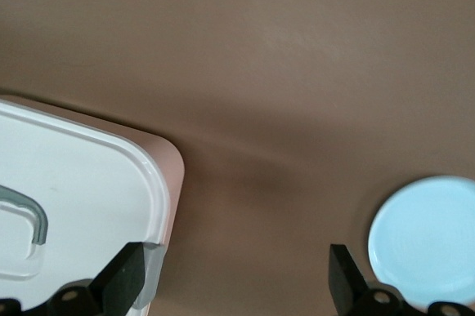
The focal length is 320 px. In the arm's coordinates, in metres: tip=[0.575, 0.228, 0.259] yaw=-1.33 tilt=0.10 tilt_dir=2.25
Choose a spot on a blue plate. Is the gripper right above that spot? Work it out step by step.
Blue plate: pixel (442, 235)
Going straight down, the gripper lands at: (268, 150)
Error right in the picture: about 0.235 m
Error up in the picture: about -0.118 m
Picture right, in the arm's axes = (cos(yaw), sin(yaw)) = (cos(-1.33), sin(-1.33)) = (0.238, -0.971)
Picture up, in the arm's axes = (-sin(yaw), cos(yaw)) = (0.971, 0.238)
Move = error right * picture right + error up * picture up = 0.235 * (0.238, -0.971) + (-0.118) * (0.971, 0.238) = (-0.059, -0.256) m
Goal = tip + move = (0.575, 0.228) + (-0.059, -0.256) = (0.516, -0.028) m
Length of the move = sqrt((-0.059)^2 + (-0.256)^2) = 0.263 m
Lined up (within 0.02 m)? 0.263 >= 0.02, so no
